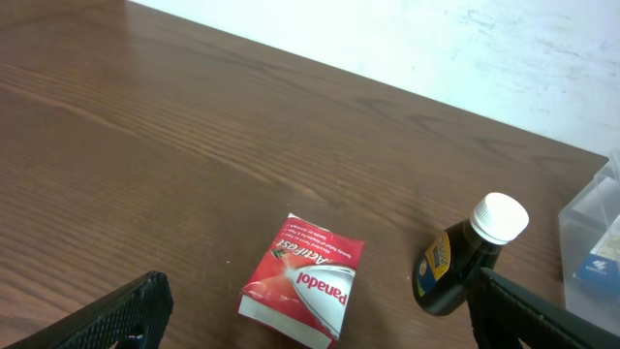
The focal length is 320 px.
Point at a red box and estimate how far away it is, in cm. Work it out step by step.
Location: (295, 291)
Opposite edges: (259, 265), (348, 298)
Span in the image = sqrt((348 - 259)^2 + (298 - 265)^2) = 95 px
Actual span: about 6.7 cm
Depth = focal length * actual span / span in the image = 320 * 6.7 / 95 = 22.6 cm
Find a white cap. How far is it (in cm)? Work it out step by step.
Location: (500, 219)
Opposite edges: (481, 236), (516, 201)
Span in the image = sqrt((516 - 481)^2 + (236 - 201)^2) = 49 px
Actual span: about 3.4 cm
Depth = focal length * actual span / span in the image = 320 * 3.4 / 49 = 22.2 cm
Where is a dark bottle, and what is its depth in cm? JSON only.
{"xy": [463, 251], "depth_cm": 22.3}
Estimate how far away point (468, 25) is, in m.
0.502
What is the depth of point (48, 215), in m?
0.255
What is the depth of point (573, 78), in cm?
50.5
